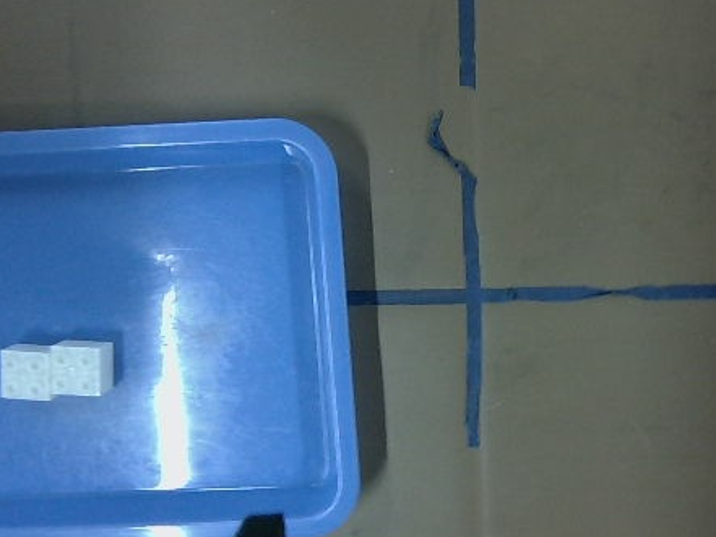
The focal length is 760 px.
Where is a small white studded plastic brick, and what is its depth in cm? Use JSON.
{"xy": [83, 364], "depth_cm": 48.3}
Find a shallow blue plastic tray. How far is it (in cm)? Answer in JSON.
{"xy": [181, 245], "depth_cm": 49.3}
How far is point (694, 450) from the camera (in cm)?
49.6
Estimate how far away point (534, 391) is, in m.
0.49
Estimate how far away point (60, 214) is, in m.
0.49
